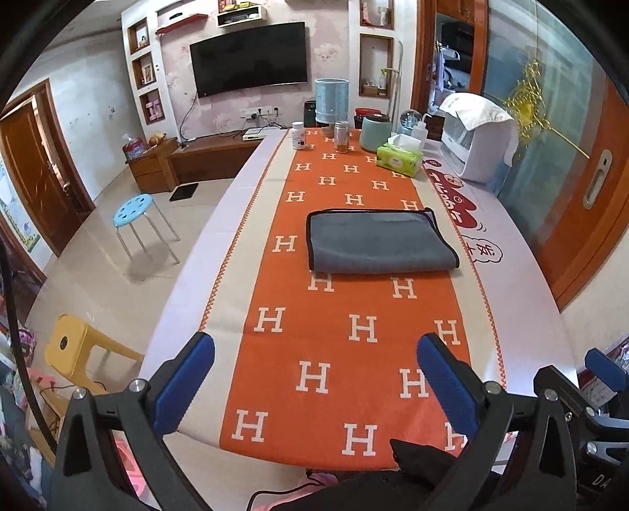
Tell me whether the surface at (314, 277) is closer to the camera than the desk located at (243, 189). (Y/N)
Y.

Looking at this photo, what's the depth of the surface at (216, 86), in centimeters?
170.5

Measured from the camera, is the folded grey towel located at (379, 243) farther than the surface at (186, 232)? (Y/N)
N.

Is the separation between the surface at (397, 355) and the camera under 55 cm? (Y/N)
Y.

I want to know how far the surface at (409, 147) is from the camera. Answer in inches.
25.3

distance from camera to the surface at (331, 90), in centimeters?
72.9

